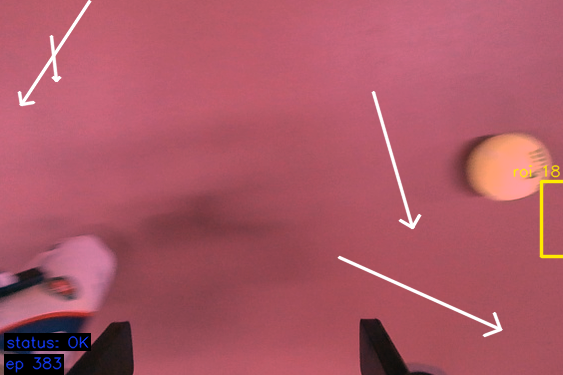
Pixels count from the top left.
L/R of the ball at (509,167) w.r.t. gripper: right
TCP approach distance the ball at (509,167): 21.7 centimeters
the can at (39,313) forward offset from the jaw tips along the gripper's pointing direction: 11.9 centimeters
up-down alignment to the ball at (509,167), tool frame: up by 5.3 centimeters
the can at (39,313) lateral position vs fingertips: left by 16.2 centimeters
